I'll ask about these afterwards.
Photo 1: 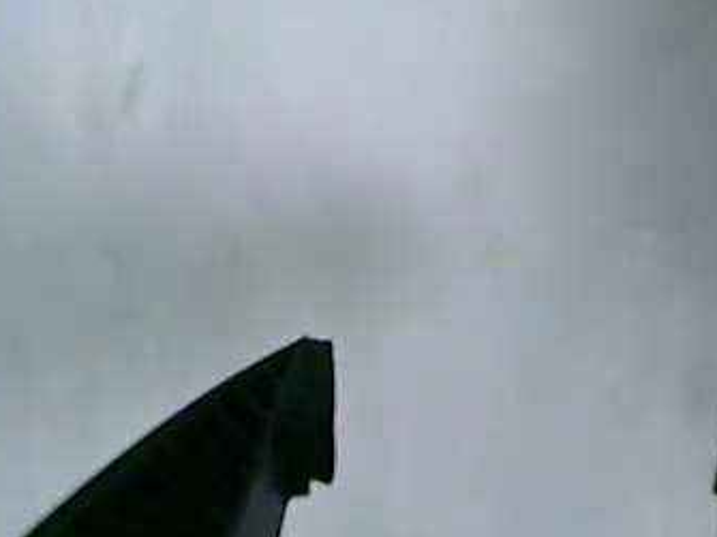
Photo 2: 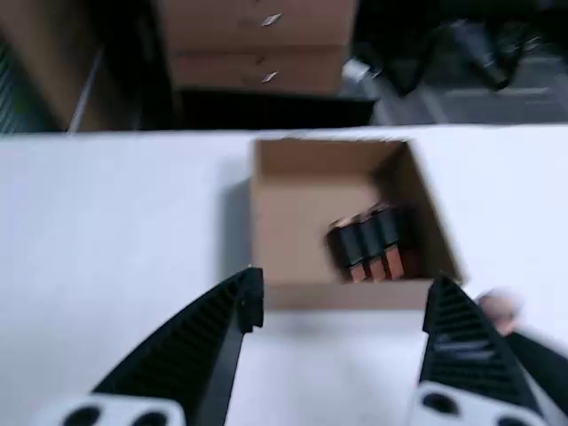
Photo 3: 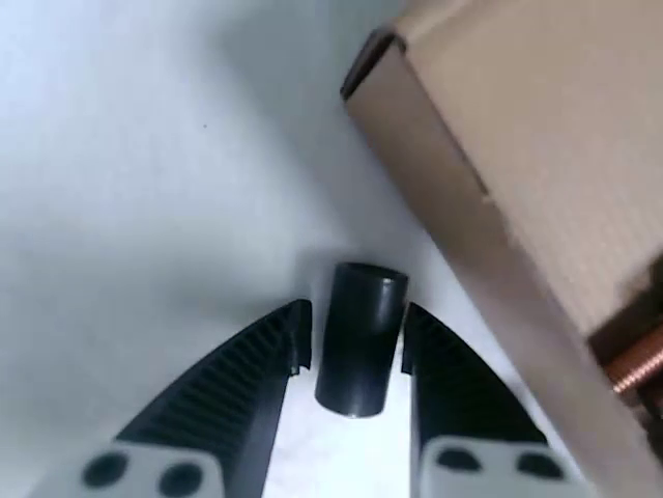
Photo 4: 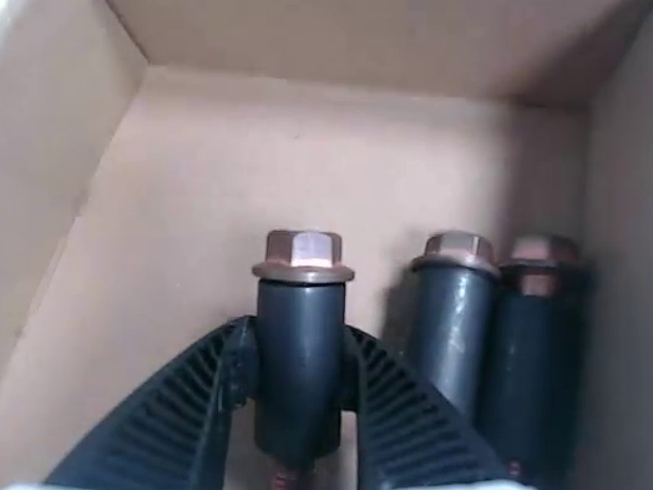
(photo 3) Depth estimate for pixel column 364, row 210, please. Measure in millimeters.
133 millimeters.
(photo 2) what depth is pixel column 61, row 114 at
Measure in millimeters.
1368 millimeters.
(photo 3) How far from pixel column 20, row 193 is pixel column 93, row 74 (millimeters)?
35 millimeters.
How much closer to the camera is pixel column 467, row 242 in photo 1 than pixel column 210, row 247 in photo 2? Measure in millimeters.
191 millimeters.
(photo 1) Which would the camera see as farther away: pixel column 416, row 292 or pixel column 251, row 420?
Pixel column 416, row 292.
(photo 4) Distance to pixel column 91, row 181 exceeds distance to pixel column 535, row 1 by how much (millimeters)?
49 millimeters.
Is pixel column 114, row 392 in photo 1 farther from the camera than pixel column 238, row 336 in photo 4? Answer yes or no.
Yes.
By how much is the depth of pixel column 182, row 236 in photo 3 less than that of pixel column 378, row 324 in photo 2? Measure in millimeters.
220 millimeters.
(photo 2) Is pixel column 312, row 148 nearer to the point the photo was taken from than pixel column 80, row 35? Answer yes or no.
Yes.
